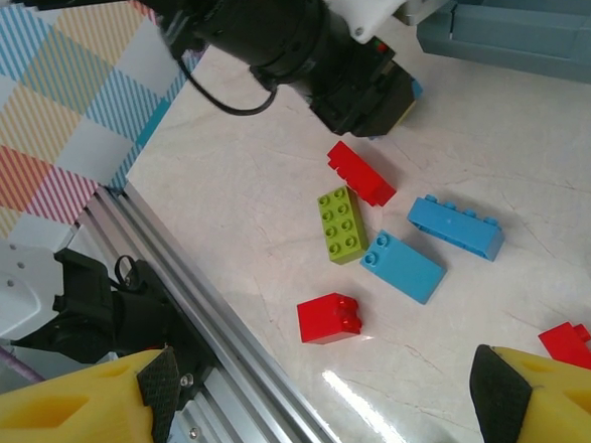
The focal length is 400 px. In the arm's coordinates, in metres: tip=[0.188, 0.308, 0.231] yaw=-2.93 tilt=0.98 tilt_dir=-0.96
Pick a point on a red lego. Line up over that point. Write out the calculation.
Red lego: pixel (328, 318)
Where the gripper would land: (488, 381)
Gap right in the image ≈ -0.105 m
Gap up in the image ≈ 0.048 m
Image right, in the arm's axes = (cos(yaw), sin(yaw)) = (cos(-2.93), sin(-2.93)) = (-0.978, -0.210)
Image up, in the arm's axes = (-sin(yaw), cos(yaw)) = (0.210, -0.978)
Move = gap right × image right + gap up × image up = -0.105 × (-0.978, -0.210) + 0.048 × (0.210, -0.978) = (0.113, -0.025) m
New position = tip + move = (0.188, 0.308) + (0.113, -0.025) = (0.301, 0.283) m
Distance to move = √(0.113² + (-0.025)²) = 0.116 m
Lined up before moving (within 0.02 m)? 0.116 ≥ 0.02, so no
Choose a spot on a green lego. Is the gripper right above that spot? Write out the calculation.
Green lego: pixel (342, 224)
Where the gripper would land: (488, 381)
Gap right in the image ≈ -0.094 m
Gap up in the image ≈ 0.130 m
Image right, in the arm's axes = (cos(yaw), sin(yaw)) = (cos(-2.93), sin(-2.93)) = (-0.978, -0.210)
Image up, in the arm's axes = (-sin(yaw), cos(yaw)) = (0.210, -0.978)
Move = gap right × image right + gap up × image up = -0.094 × (-0.978, -0.210) + 0.130 × (0.210, -0.978) = (0.119, -0.107) m
New position = tip + move = (0.188, 0.308) + (0.119, -0.107) = (0.307, 0.201) m
Distance to move = √(0.119² + (-0.107)²) = 0.160 m
Lined up (within 0.02 m)? 0.160 ≥ 0.02, so no
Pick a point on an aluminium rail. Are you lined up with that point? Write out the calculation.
Aluminium rail: pixel (233, 349)
Where the gripper would land: (488, 381)
Gap right in the image ≈ -0.238 m
Gap up in the image ≈ 0.035 m
Image right, in the arm's axes = (cos(yaw), sin(yaw)) = (cos(-2.93), sin(-2.93)) = (-0.978, -0.210)
Image up, in the arm's axes = (-sin(yaw), cos(yaw)) = (0.210, -0.978)
Move = gap right × image right + gap up × image up = -0.238 × (-0.978, -0.210) + 0.035 × (0.210, -0.978) = (0.240, 0.016) m
New position = tip + move = (0.188, 0.308) + (0.240, 0.016) = (0.428, 0.324) m
Distance to move = √(0.240² + 0.016²) = 0.241 m
Lined up (within 0.02 m)? 0.241 ≥ 0.02, so no
